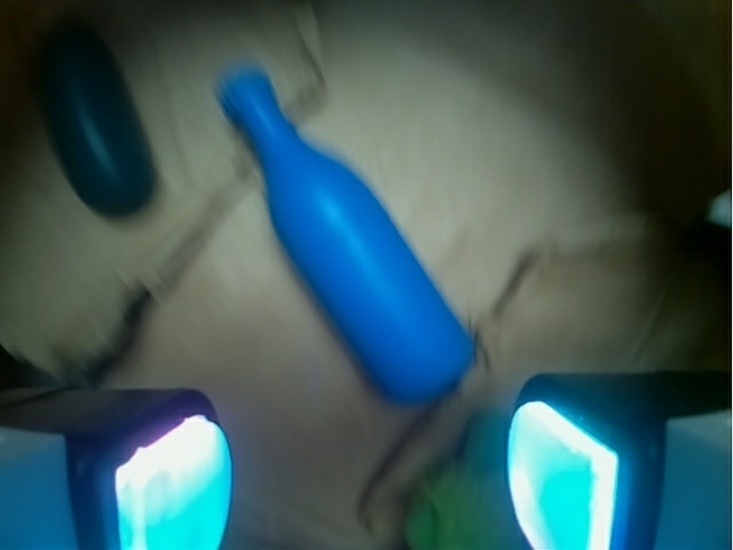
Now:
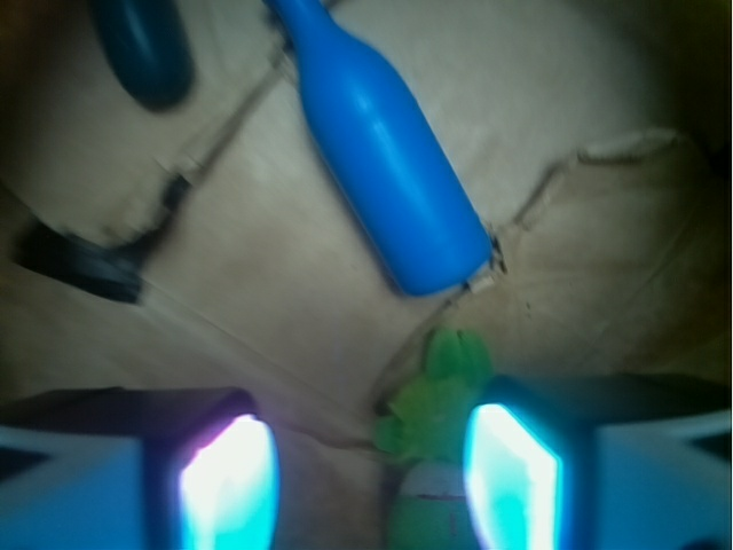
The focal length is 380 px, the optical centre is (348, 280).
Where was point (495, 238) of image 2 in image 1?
[476, 334]
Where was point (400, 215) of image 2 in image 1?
[379, 325]
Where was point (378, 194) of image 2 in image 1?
[354, 303]
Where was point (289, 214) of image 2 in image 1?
[260, 321]
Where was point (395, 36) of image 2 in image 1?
[360, 138]
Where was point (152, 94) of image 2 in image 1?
[111, 207]
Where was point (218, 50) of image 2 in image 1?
[180, 158]
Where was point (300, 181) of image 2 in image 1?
[271, 286]
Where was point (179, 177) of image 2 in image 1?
[141, 288]
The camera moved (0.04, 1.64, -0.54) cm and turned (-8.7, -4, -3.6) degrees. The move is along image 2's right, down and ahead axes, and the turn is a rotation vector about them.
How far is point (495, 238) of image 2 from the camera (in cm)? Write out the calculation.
In image 1: (476, 334)
Lens distortion: small
With the camera's turn undone = (476, 334) rotated by (8.7, 4, 3.6) degrees = (503, 285)
Disparity in y = 285 - 238 = 47 px
Pixels from centre = 285 - 280 = 5 px
Depth = (focal length × move down - pixels from centre × move ahead) / disparity = (380 × 1.64 - 5 × (-0.54)) / 47 = (623.2 - (-2.7)) / 47 = 625.9 / 47 = 13.3 cm
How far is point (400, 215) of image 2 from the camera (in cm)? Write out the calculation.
In image 1: (379, 325)
Lens distortion: small
With the camera's turn undone = (379, 325) rotated by (8.7, 4, 3.6) degrees = (405, 270)
Disparity in y = 270 - 215 = 55 px
Pixels from centre = 270 - 280 = -10 px
Depth = (focal length × move down - pixels from centre × move ahead) / disparity = (380 × 1.64 - (-10) × (-0.54)) / 55 = (623.2 - 5.4) / 55 = 617.8 / 55 = 11.2 cm
